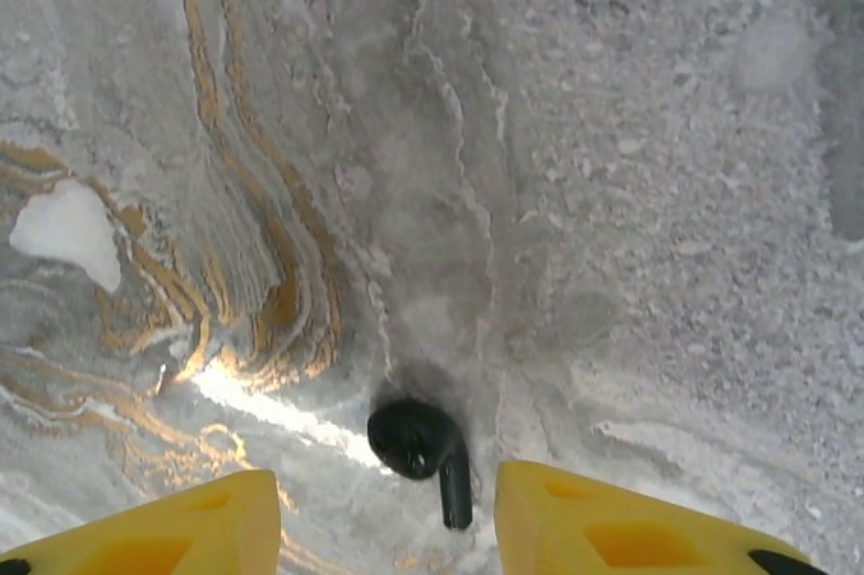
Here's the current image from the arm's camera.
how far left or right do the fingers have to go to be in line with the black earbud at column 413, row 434 5 millimetres right.
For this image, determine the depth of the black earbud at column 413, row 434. 114 millimetres.
